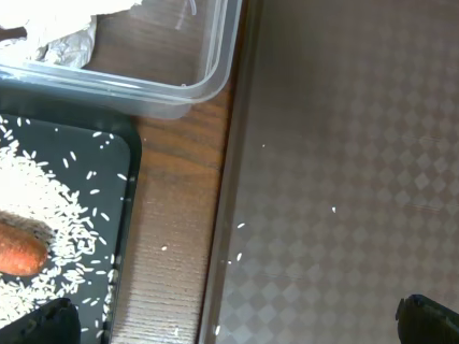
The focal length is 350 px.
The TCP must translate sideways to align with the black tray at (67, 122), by 12 centimeters left.
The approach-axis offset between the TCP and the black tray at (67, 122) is 17 centimeters.
